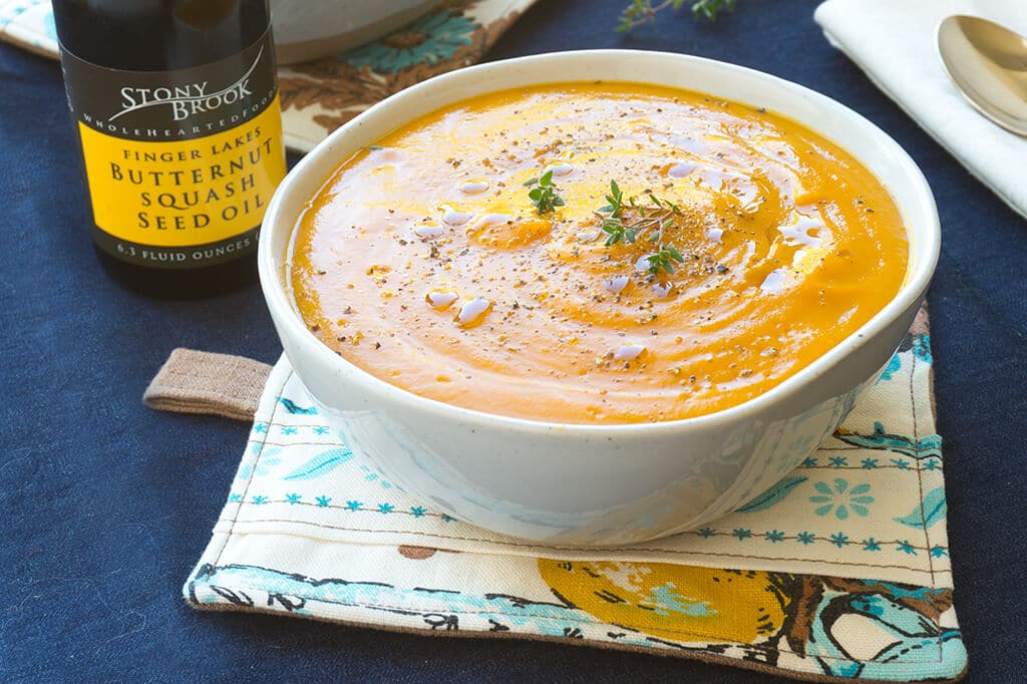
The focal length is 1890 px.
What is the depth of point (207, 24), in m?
0.487
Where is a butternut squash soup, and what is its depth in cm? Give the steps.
Position in the image: (593, 252)
Edges: (290, 267), (906, 242)
Size in pixels = √((906 − 290)² + (267 − 242)²) = 617 px
Real size ≈ 14.5 cm
Distance from the camera = focal length × real size / size in pixels = 1890 × 14.5 / 617 = 44.4 cm
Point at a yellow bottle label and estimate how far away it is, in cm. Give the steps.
Position in the image: (180, 155)
Edges: (130, 262), (268, 30)
Size in pixels = √((268 − 130)² + (262 − 30)²) = 270 px
Real size ≈ 7.1 cm
Distance from the camera = focal length × real size / size in pixels = 1890 × 7.1 / 270 = 49.7 cm
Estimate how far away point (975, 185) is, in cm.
56.6
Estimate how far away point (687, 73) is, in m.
0.511
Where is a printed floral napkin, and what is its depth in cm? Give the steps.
Position in the image: (658, 594)
Edges: (209, 545), (948, 563)
Size in pixels = √((948 − 209)² + (563 − 545)²) = 739 px
Real size ≈ 16.7 cm
Distance from the camera = focal length × real size / size in pixels = 1890 × 16.7 / 739 = 42.7 cm
